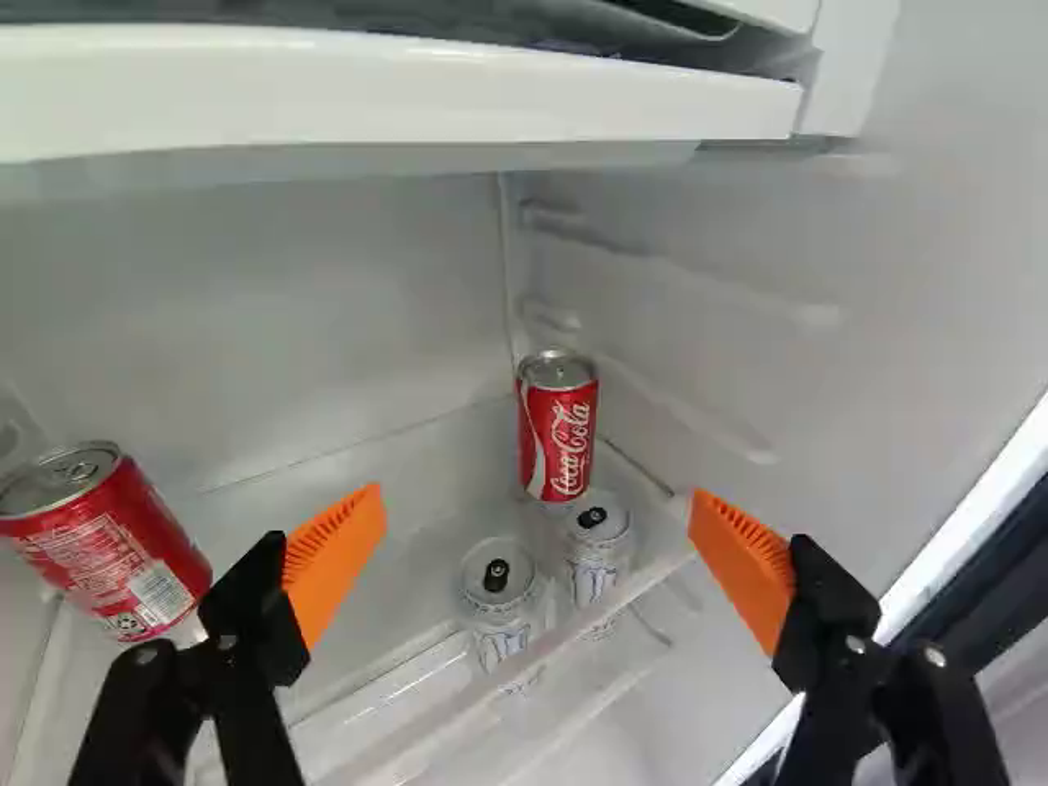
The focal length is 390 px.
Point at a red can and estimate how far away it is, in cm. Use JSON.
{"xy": [559, 431], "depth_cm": 26.0}
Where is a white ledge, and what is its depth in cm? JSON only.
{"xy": [393, 90], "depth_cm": 6.9}
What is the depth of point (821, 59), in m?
0.119
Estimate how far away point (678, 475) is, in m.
0.296
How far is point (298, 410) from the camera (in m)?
0.332
